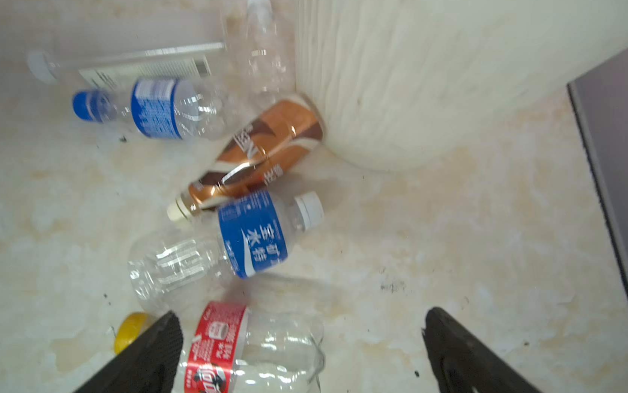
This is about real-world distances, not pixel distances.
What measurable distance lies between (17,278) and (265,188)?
243 mm

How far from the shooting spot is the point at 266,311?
0.817ft

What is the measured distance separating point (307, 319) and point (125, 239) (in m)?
0.20

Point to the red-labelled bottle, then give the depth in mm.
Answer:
(256, 356), 190 mm

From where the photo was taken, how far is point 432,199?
298mm

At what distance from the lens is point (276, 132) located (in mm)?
229

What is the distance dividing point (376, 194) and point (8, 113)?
0.42 meters

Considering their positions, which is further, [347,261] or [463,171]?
[463,171]

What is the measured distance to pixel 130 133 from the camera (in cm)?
27.3

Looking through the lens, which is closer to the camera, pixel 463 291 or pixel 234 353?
pixel 234 353

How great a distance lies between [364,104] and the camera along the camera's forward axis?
19.0cm

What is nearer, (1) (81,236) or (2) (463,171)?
(1) (81,236)

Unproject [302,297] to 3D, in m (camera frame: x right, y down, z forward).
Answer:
(-0.013, 0.092, 0.256)

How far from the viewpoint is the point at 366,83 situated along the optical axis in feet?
0.56

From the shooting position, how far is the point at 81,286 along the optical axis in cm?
23.3

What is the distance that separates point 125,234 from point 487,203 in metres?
0.40

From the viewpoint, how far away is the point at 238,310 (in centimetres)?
20.6

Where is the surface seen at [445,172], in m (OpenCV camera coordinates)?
(0.156, -0.028, 0.309)
